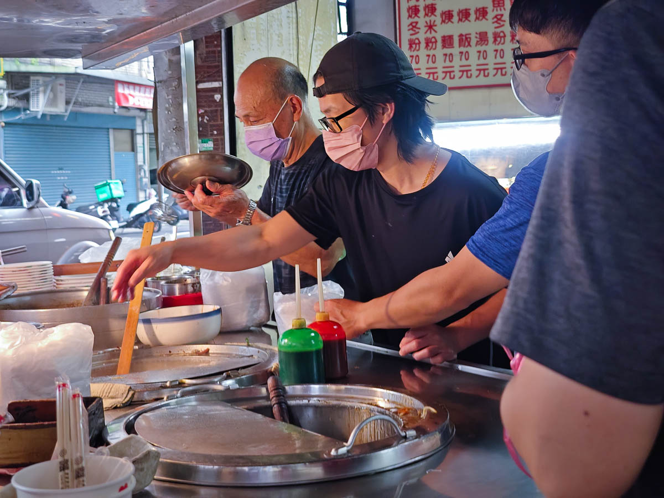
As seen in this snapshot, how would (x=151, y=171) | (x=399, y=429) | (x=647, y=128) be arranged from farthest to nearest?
(x=151, y=171)
(x=399, y=429)
(x=647, y=128)

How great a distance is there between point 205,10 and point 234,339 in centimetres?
118

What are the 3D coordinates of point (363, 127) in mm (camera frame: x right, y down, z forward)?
(114, -434, 2398)

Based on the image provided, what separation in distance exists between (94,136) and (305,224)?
18.9 m

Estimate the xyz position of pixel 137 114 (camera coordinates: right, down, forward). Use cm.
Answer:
(-591, -408, 2039)

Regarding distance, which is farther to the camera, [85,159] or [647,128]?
[85,159]

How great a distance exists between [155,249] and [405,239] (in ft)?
2.84

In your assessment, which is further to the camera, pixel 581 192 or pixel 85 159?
pixel 85 159

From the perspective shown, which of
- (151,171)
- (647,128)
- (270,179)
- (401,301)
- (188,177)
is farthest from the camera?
(151,171)

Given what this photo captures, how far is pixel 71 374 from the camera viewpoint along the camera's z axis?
4.94ft

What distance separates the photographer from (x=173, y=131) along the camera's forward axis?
4.44m

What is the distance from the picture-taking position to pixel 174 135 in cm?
444

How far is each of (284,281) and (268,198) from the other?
47 centimetres

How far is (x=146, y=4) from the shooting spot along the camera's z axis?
2.15 m

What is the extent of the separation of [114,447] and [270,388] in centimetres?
53

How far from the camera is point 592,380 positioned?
20.0 inches

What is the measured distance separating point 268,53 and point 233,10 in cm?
298

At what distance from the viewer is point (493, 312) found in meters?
2.08

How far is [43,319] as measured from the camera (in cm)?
221

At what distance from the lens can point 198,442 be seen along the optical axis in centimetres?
134

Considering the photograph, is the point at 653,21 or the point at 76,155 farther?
the point at 76,155

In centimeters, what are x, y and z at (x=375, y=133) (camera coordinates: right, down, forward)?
(16, -41, 241)

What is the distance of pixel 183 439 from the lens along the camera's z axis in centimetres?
136
